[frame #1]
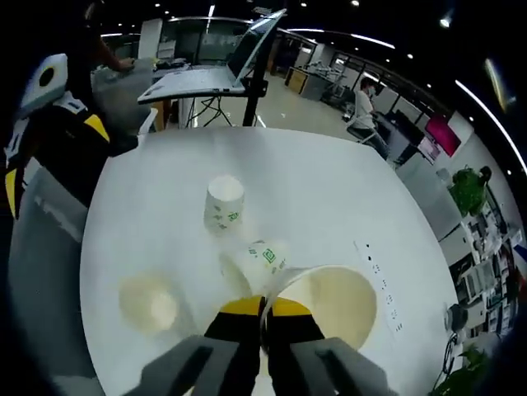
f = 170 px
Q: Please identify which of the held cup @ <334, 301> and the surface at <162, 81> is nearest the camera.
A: held cup @ <334, 301>
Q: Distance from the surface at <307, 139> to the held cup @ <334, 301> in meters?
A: 0.58
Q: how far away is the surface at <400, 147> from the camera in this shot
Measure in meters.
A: 2.48
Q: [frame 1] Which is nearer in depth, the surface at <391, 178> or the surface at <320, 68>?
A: surface at <391, 178>
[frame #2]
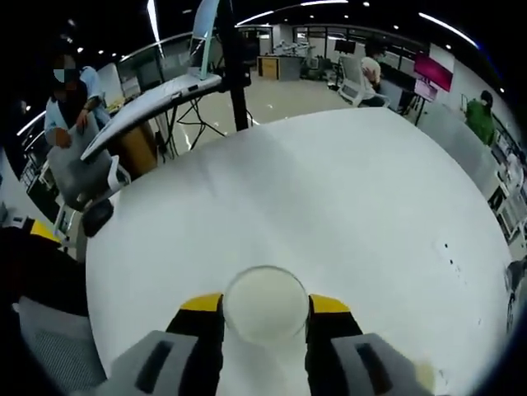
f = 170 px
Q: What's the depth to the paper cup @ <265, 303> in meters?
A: 0.09
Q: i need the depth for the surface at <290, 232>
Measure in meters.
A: 0.22
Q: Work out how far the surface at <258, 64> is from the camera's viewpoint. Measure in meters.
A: 3.43
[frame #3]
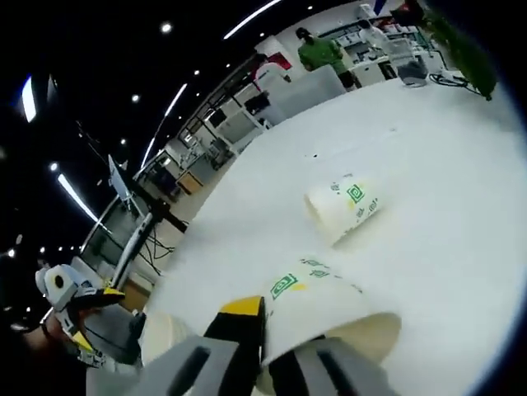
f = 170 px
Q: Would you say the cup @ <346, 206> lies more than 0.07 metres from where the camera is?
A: yes
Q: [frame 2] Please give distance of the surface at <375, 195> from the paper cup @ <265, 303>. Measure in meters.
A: 0.26
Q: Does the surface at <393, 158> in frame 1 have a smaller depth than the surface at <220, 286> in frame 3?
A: no
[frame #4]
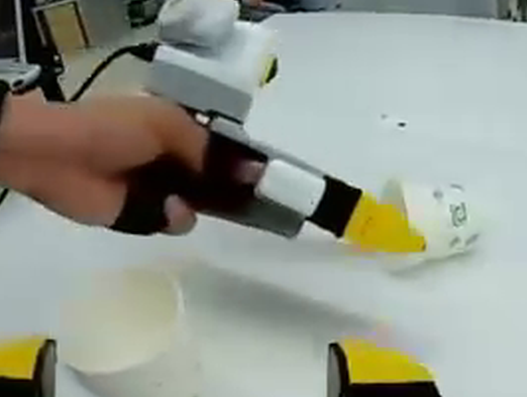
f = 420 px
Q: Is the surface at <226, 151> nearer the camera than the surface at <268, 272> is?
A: yes
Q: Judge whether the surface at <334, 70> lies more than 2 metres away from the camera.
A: no
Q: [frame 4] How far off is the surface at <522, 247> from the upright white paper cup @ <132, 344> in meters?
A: 0.33
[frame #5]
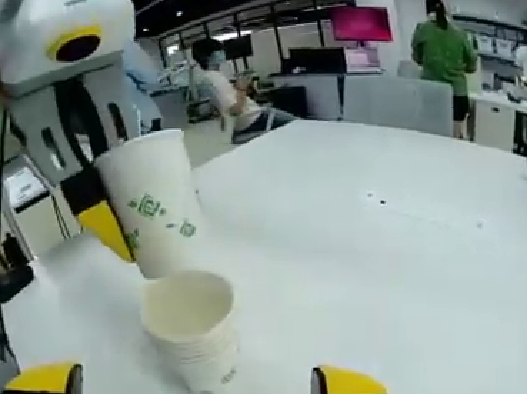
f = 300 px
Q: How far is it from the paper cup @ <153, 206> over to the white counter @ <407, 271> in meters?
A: 0.34
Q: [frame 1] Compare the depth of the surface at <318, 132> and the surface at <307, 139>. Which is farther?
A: surface at <318, 132>
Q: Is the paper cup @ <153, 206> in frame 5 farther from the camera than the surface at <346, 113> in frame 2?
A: no
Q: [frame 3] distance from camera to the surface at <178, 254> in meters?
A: 0.51
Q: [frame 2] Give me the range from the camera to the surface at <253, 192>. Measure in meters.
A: 0.26
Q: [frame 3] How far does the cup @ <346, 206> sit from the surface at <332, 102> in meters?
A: 0.77
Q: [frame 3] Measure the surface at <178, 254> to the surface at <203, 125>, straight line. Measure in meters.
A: 5.60
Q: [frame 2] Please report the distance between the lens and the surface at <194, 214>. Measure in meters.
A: 0.24
